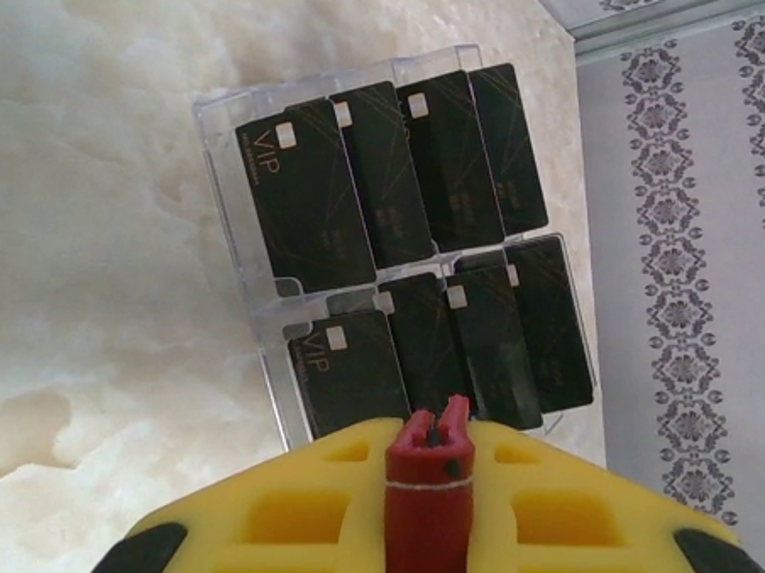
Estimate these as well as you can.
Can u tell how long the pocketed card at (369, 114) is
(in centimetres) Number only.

8.2

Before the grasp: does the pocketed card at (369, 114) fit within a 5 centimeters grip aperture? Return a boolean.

True

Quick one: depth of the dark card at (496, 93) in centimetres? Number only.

33.3

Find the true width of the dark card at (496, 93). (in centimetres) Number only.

2.2

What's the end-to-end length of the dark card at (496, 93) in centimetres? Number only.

8.2

